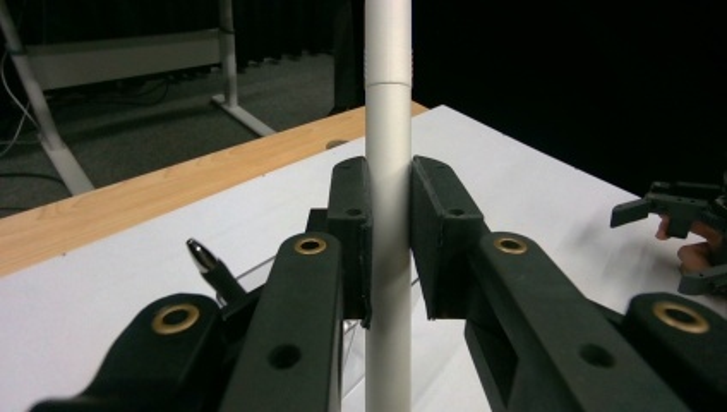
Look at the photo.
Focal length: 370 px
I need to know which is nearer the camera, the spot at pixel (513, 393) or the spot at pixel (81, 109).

spot at pixel (513, 393)

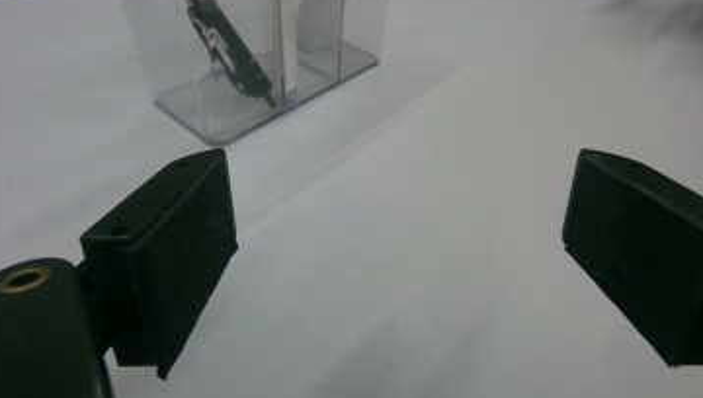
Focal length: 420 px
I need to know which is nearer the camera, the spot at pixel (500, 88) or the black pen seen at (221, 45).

black pen seen at (221, 45)

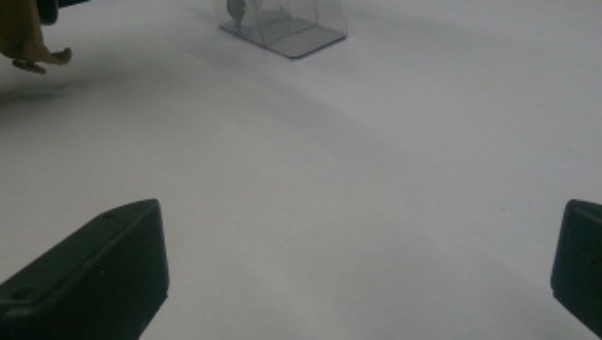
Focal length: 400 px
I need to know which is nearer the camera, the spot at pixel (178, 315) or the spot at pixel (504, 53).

spot at pixel (178, 315)

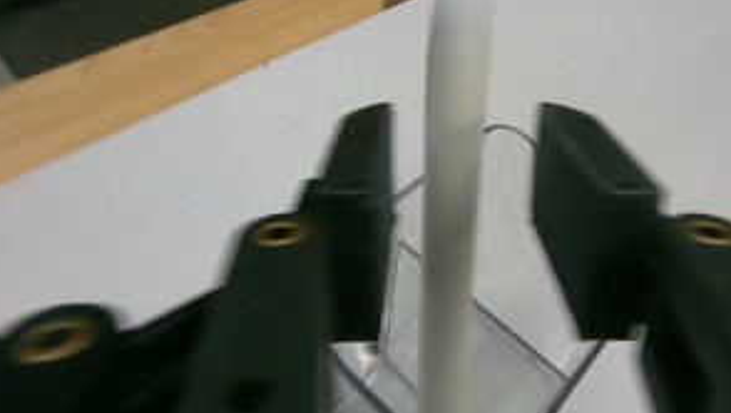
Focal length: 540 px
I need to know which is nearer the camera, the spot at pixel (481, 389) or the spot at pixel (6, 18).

spot at pixel (481, 389)

